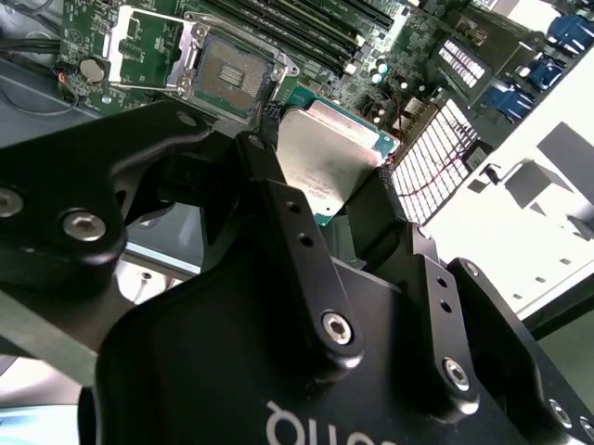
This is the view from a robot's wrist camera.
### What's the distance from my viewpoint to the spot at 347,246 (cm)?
Approximately 32.4 centimeters.

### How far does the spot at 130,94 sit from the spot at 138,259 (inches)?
6.7 inches

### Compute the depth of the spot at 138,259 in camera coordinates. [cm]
The depth is 25.8 centimeters.

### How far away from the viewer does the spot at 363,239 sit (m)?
Approximately 0.147 meters.

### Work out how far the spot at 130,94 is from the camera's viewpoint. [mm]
Around 338 millimeters.

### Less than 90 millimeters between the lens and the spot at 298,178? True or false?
false

